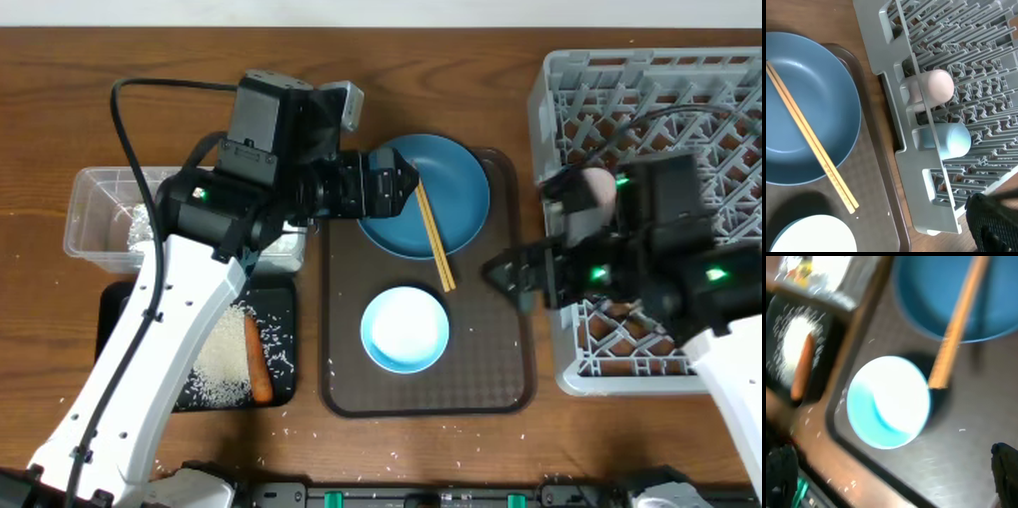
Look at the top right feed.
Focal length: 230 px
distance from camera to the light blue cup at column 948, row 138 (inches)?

The light blue cup at column 948, row 138 sits 14.7 in from the camera.

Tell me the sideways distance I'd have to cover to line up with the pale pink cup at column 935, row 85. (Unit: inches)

Seen from the wrist camera, the pale pink cup at column 935, row 85 is offset from the fingertips by 4.6 in right.

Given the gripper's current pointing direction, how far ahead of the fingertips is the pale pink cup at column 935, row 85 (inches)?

Measured along the approach axis, the fingertips are short of the pale pink cup at column 935, row 85 by 11.4 in.

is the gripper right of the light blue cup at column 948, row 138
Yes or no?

No

